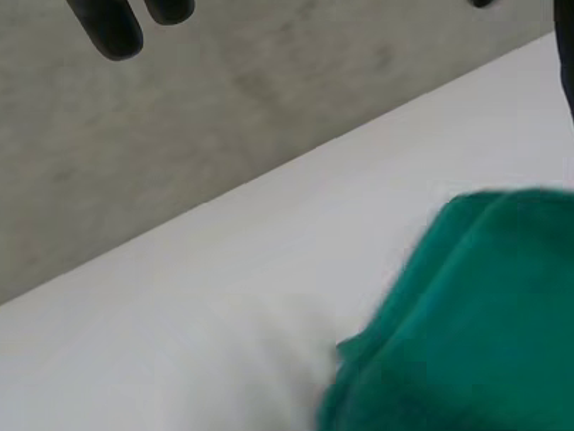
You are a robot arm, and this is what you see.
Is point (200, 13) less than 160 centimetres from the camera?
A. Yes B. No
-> A
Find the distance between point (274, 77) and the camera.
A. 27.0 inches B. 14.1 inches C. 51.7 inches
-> A
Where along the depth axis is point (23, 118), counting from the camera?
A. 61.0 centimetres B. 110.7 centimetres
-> A
